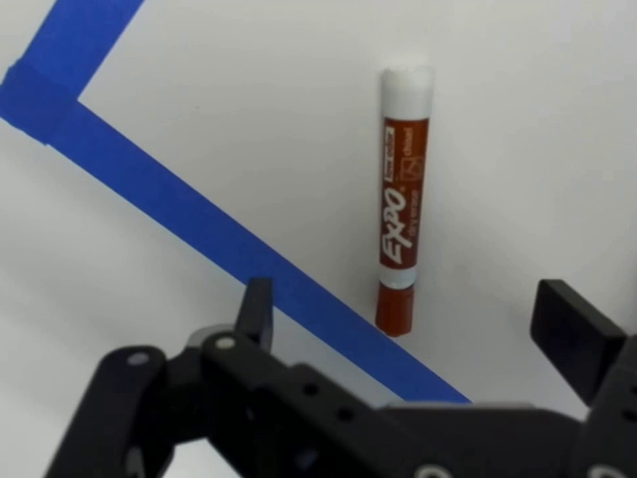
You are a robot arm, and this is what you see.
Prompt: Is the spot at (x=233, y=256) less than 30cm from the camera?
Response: yes

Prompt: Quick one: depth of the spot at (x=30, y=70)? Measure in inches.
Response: approximately 7in

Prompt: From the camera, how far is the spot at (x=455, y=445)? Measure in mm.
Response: approximately 86mm

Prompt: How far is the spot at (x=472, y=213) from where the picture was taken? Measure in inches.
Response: approximately 8in

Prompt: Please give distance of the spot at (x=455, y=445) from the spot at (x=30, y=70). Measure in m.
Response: approximately 0.19m

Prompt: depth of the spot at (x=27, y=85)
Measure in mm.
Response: approximately 183mm

